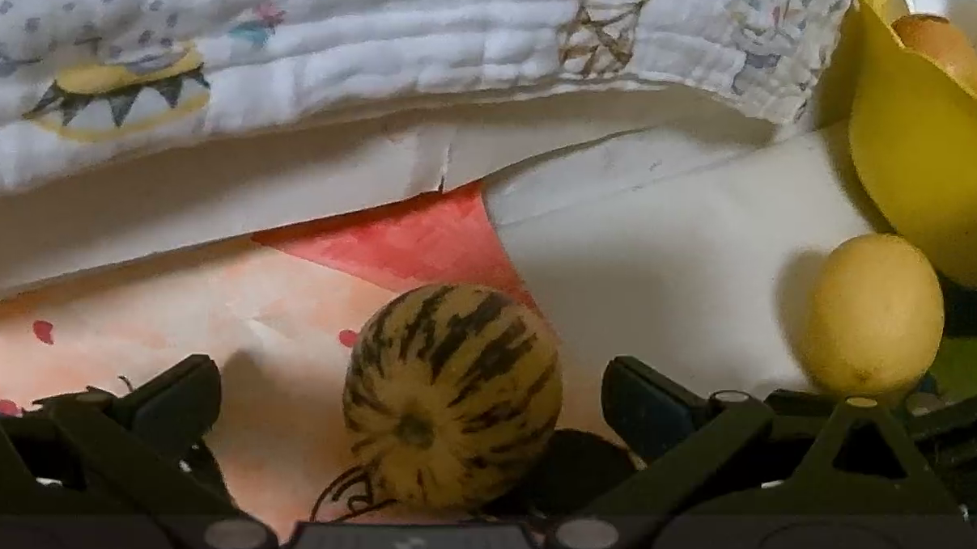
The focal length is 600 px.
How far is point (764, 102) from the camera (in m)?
0.21
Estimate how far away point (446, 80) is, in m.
0.14
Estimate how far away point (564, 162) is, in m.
0.22
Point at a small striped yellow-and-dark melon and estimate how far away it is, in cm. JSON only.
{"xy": [452, 395], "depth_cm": 11.1}
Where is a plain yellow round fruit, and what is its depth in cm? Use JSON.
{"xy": [876, 314], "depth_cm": 13.9}
